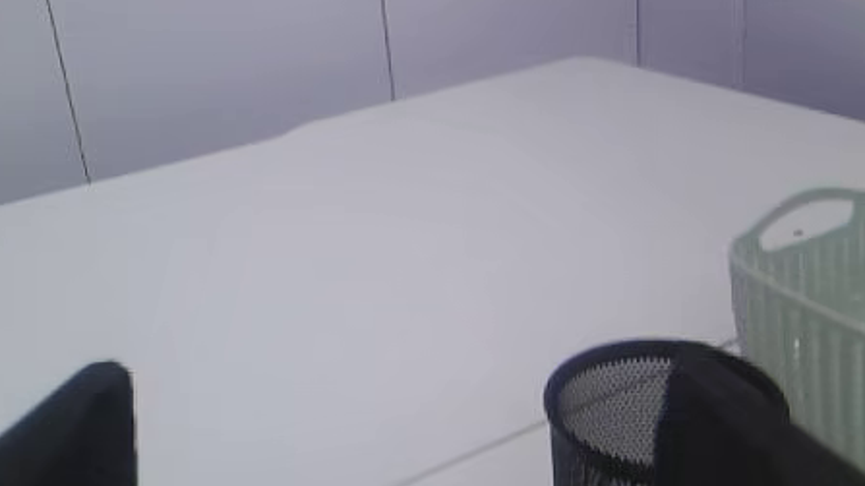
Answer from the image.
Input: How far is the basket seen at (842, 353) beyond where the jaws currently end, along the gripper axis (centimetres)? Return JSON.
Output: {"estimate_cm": 23.8}
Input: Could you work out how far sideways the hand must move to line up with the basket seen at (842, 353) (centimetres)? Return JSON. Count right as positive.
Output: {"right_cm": 18.6}
